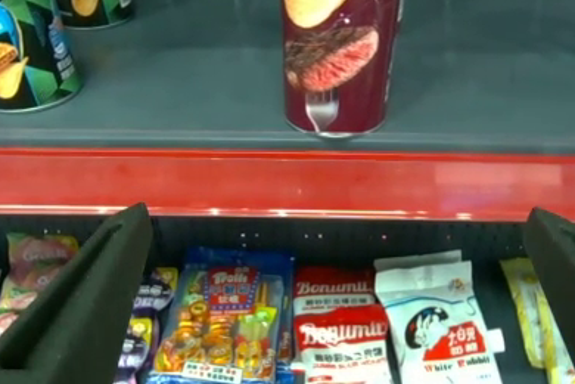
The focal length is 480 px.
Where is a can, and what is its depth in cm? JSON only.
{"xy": [342, 5], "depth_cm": 23.4}
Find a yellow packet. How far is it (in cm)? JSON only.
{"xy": [519, 271], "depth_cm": 74.2}
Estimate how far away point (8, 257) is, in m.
0.787
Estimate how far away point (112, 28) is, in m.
0.423
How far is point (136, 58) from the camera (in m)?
0.376
